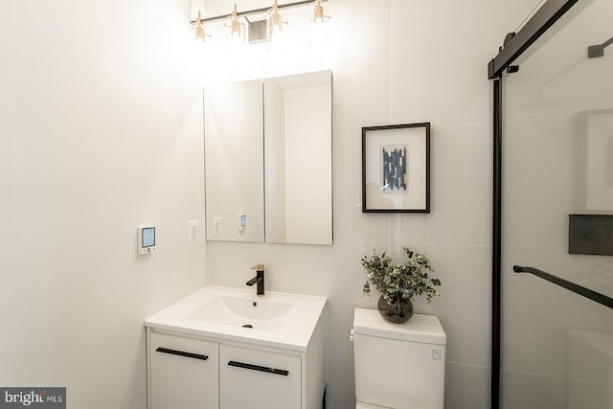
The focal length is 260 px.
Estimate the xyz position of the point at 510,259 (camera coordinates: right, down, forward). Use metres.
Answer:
(0.89, 0.24, 1.12)

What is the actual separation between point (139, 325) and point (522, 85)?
6.24 ft

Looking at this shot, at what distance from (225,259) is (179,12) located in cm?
139

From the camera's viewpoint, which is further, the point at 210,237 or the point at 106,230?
the point at 210,237

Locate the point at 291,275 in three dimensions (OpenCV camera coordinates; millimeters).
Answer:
(-85, 404, 1469)

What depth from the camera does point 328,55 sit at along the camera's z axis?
1.37 meters

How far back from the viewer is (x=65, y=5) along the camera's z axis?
2.81 feet

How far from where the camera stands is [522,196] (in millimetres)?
1057

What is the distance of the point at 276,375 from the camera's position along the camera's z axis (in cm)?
101

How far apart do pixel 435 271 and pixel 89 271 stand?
146cm

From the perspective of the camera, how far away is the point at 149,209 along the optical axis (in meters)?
1.19

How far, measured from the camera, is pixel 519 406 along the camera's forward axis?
3.51 ft

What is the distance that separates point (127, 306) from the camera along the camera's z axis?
1.08m

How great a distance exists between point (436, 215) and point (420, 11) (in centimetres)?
100

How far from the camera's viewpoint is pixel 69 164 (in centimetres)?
87

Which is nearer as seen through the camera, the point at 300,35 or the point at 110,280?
the point at 110,280

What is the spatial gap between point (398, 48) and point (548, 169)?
0.85 meters

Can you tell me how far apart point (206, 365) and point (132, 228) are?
2.17ft

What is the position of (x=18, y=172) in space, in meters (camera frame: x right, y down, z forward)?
(-0.84, -0.09, 0.75)

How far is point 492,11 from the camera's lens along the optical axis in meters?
1.18

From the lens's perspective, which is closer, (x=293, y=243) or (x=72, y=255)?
(x=72, y=255)
